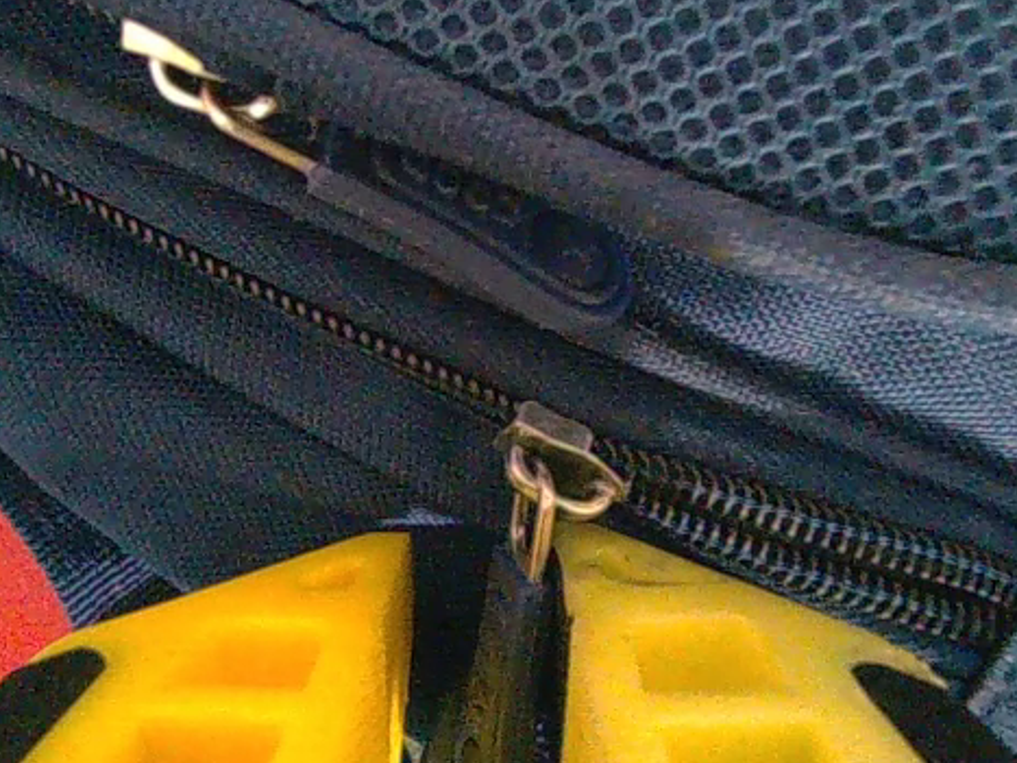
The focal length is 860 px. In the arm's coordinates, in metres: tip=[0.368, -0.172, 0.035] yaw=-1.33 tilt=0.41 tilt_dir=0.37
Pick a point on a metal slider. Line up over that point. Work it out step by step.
Metal slider: pixel (556, 461)
Where the gripper would land: (464, 572)
Gap right in the picture ≈ 0.010 m
Gap up in the picture ≈ 0.016 m
Picture right, in the arm's axes = (cos(yaw), sin(yaw)) = (cos(-1.33), sin(-1.33)) = (0.238, -0.971)
Picture up, in the arm's axes = (-sin(yaw), cos(yaw)) = (0.971, 0.238)
Move = gap right × picture right + gap up × picture up = 0.010 × (0.238, -0.971) + 0.016 × (0.971, 0.238) = (0.018, -0.006) m
New position = tip + move = (0.368, -0.172) + (0.018, -0.006) = (0.386, -0.178) m
Length of the move = √(0.018² + (-0.006)²) = 0.019 m
Lined up before moving (within 0.02 m)? 0.019 < 0.02, so yes
